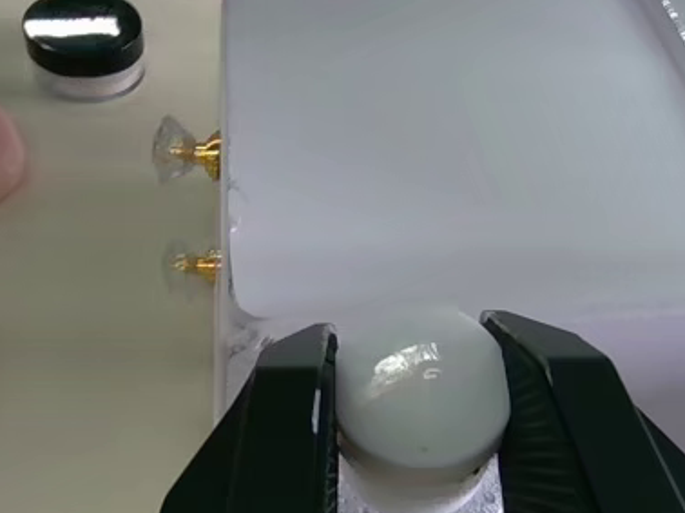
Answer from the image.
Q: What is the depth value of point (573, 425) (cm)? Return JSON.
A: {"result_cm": 6.9}
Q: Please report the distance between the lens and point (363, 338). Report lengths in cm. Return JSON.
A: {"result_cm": 9.1}
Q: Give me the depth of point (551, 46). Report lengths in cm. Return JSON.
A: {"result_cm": 20.6}
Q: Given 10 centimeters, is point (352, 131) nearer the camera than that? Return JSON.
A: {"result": false}
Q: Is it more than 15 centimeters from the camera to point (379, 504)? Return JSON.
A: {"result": false}
